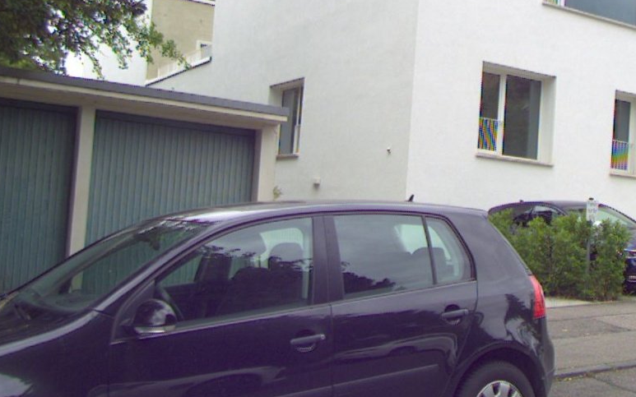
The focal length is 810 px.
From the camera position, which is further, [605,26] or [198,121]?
[605,26]

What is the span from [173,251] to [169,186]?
753 centimetres

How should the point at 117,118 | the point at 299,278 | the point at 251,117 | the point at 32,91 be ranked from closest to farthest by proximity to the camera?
the point at 299,278 → the point at 32,91 → the point at 117,118 → the point at 251,117

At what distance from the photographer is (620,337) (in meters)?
8.47

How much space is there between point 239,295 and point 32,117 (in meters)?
6.34

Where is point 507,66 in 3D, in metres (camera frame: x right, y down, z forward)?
(4.14, -2.79, 17.55)

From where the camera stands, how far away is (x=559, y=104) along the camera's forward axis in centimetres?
1778

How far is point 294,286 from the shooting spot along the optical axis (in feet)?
13.5

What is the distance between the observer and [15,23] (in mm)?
7432

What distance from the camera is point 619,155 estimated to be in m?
19.3

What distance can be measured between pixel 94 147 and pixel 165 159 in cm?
98

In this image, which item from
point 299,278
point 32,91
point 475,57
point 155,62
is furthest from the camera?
point 155,62

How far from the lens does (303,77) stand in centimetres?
1990

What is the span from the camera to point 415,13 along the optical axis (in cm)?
1588

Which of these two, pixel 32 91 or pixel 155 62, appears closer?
pixel 32 91

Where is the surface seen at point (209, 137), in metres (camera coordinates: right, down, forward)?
(-1.54, -0.84, 11.49)

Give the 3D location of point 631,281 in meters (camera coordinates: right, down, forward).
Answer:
(5.25, 1.34, 13.47)

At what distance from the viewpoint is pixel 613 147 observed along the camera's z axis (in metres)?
19.3

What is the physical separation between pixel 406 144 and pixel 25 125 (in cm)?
774

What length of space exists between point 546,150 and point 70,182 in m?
11.0

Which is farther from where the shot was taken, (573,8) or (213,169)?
(573,8)

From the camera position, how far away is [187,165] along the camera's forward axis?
1135cm

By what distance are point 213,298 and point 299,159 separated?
14624 mm
